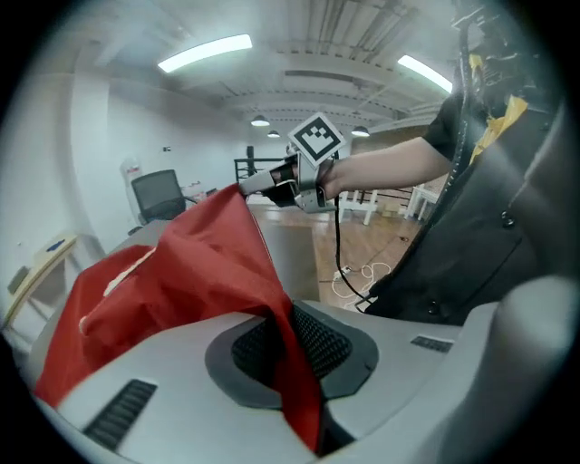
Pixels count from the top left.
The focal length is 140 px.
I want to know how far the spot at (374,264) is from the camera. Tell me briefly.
Depth: 1.5 meters.
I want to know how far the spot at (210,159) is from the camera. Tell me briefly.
Depth: 3.6 meters.
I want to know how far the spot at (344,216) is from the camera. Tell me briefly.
Depth: 2.6 meters.
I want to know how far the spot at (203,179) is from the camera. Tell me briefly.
Depth: 3.4 meters.
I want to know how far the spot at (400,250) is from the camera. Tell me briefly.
Depth: 1.7 meters.
